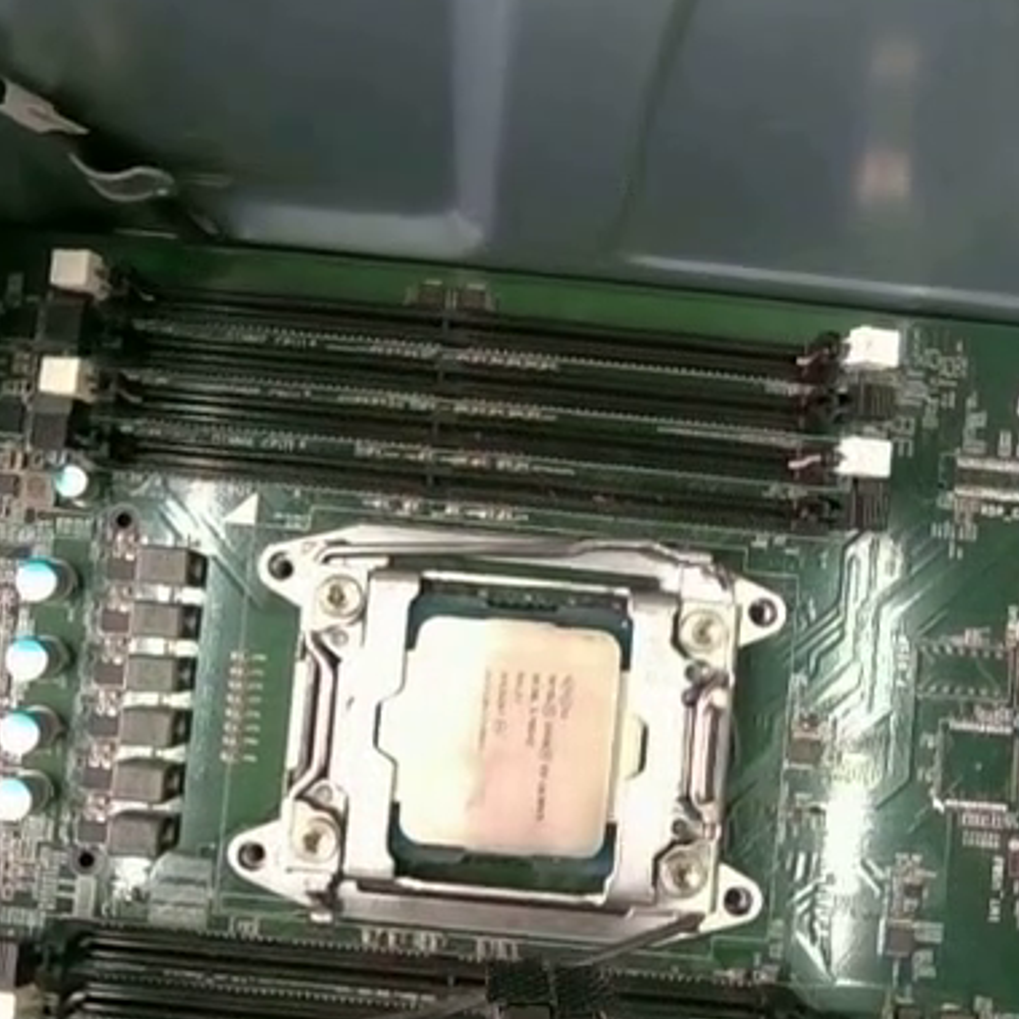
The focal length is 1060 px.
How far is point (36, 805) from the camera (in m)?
0.200
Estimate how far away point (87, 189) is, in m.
0.195
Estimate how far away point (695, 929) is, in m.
0.204
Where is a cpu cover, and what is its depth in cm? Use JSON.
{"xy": [331, 746], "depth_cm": 20.1}
